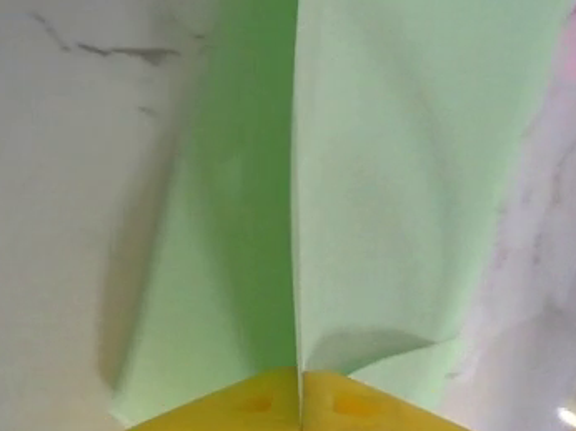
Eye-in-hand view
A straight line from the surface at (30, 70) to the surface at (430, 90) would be 7.5 cm long.
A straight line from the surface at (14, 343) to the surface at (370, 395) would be 4.2 cm long.
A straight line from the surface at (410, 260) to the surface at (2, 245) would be 8.6 cm long.
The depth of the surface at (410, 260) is 13.3 cm.
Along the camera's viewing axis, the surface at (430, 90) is 11.7 cm out.
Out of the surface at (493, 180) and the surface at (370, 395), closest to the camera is the surface at (370, 395).
